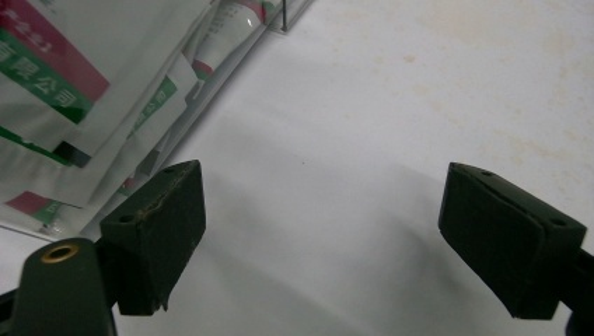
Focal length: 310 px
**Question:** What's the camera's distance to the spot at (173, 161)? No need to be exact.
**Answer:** ~12 cm

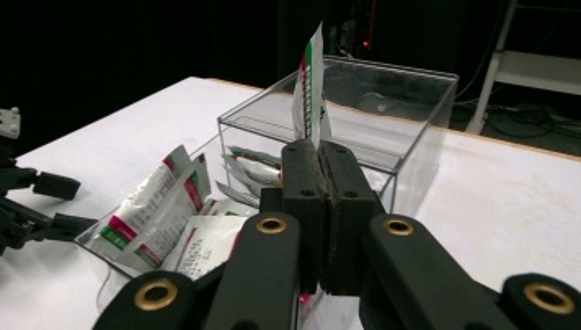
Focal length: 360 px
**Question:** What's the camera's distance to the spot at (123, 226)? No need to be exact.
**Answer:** ~22 cm

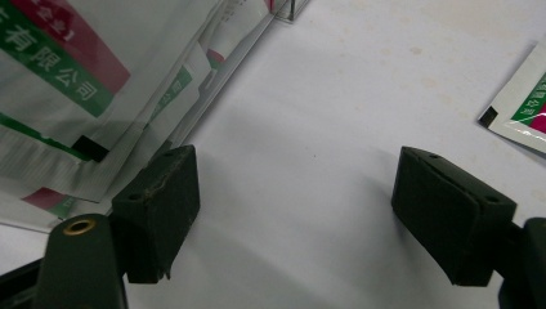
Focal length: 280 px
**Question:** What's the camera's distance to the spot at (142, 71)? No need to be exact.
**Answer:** ~7 cm

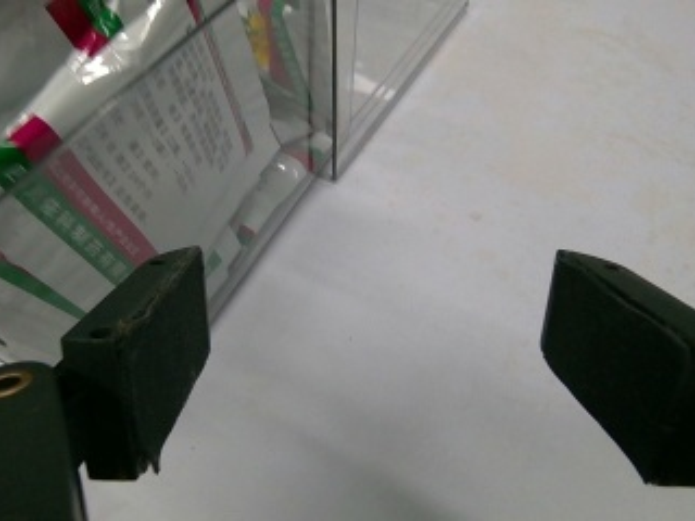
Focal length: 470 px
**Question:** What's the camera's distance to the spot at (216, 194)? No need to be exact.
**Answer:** ~14 cm

